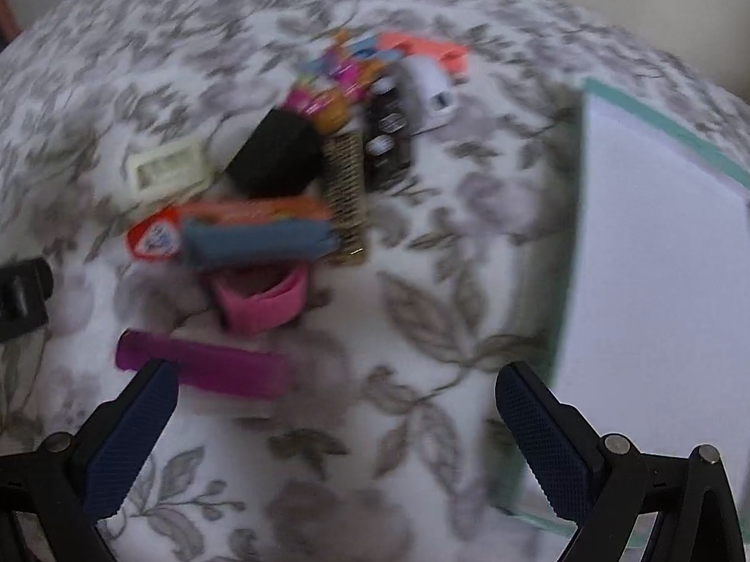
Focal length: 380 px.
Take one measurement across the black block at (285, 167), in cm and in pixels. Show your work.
Physical size ≈ 4.5 cm
Edge pixels: (248, 136), (309, 186)
Apparent size = √((309 − 248)² + (186 − 136)²) = 79 px
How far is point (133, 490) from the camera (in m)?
0.15
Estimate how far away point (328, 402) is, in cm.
16.7
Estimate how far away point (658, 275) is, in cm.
17.5
